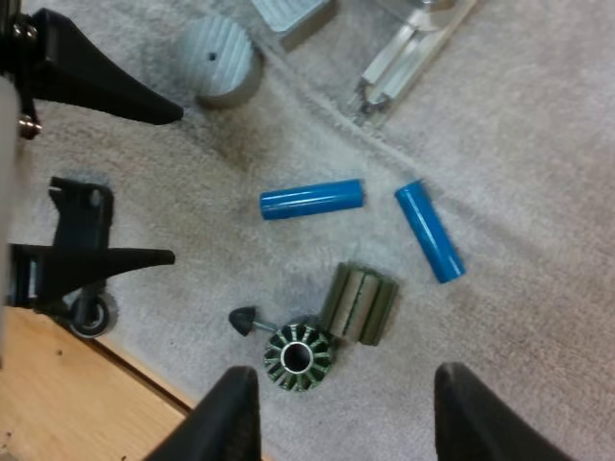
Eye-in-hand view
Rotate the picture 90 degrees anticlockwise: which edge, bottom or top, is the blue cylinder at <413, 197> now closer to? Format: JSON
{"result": "top"}
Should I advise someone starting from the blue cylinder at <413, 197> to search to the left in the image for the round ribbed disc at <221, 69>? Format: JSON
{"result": "yes"}
